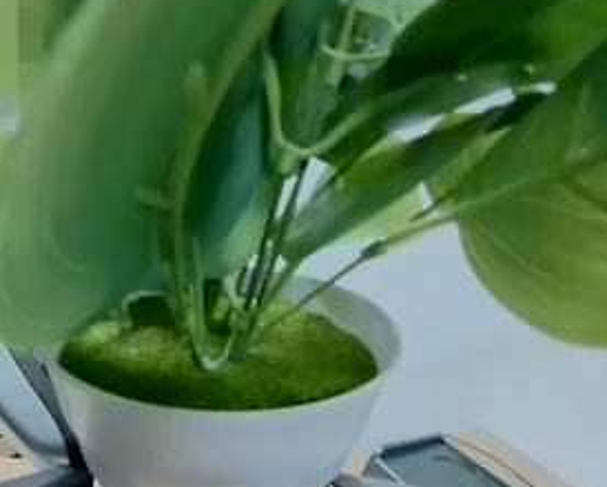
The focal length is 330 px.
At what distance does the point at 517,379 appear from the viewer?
644mm

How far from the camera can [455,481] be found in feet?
0.945

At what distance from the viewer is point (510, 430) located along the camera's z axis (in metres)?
0.614

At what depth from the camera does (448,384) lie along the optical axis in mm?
765

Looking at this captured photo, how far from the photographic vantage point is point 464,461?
33.1cm

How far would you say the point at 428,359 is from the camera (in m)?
0.829

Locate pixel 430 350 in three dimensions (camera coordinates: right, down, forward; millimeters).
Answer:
(334, 260, 835)

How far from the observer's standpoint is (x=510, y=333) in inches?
27.14

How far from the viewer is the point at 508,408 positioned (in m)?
0.637

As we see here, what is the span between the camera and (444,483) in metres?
0.280
